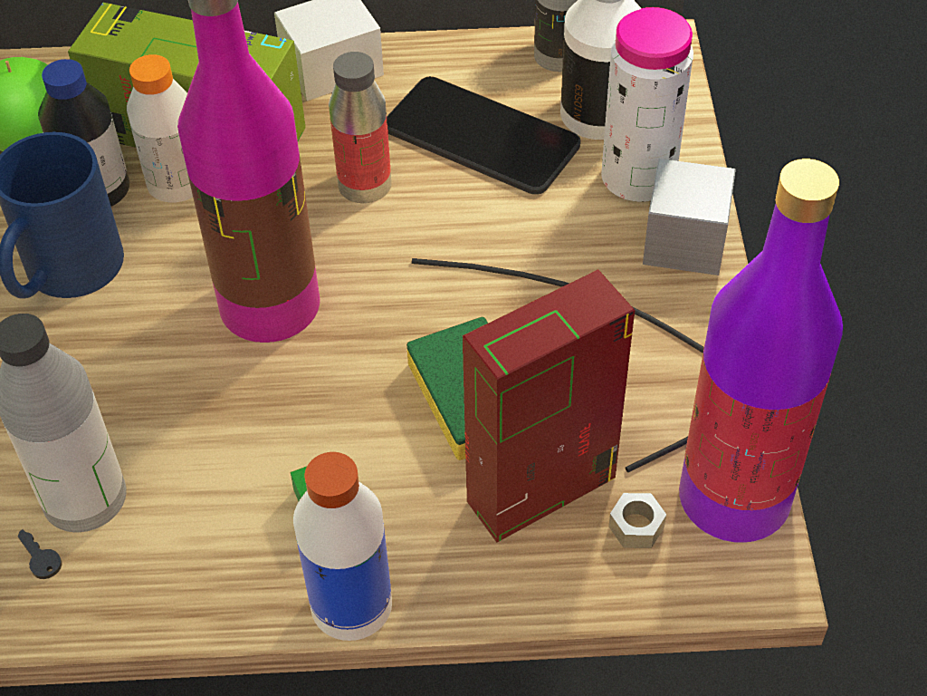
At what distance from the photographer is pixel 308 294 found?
3.545 feet

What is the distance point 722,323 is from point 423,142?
43.4 centimetres

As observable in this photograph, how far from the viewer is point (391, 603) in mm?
953

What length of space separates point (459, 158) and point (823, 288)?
0.444 metres

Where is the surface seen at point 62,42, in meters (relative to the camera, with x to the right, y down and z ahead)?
(-0.385, -0.293, 1.420)

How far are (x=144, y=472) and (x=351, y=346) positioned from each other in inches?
6.93

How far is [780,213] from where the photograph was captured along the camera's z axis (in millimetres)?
779

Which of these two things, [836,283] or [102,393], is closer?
[102,393]

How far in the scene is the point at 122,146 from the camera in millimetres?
1223

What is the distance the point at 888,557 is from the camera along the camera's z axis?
1985 millimetres

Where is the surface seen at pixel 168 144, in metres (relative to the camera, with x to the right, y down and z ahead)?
(-0.226, -0.156, 1.134)

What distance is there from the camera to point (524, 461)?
3.039 feet

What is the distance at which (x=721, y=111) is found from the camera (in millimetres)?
2527

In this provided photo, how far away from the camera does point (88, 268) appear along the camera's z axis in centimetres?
110.5

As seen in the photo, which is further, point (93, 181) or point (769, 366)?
point (93, 181)

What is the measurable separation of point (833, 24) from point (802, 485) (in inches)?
39.31
